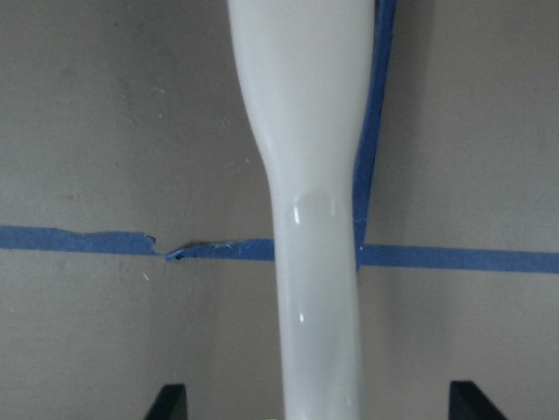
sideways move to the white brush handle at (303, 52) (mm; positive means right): -7
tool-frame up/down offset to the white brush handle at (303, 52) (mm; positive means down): -108
